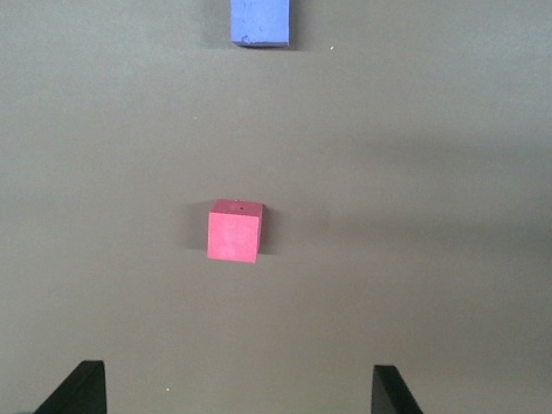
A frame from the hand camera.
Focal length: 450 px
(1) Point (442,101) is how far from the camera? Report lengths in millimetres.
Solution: 547
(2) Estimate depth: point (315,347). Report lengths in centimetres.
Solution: 64.2
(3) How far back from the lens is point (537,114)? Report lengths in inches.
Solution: 21.6
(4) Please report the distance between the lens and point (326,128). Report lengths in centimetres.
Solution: 56.0
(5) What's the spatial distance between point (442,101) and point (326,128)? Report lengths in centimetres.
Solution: 14.1
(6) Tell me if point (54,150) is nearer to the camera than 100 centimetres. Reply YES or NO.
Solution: YES
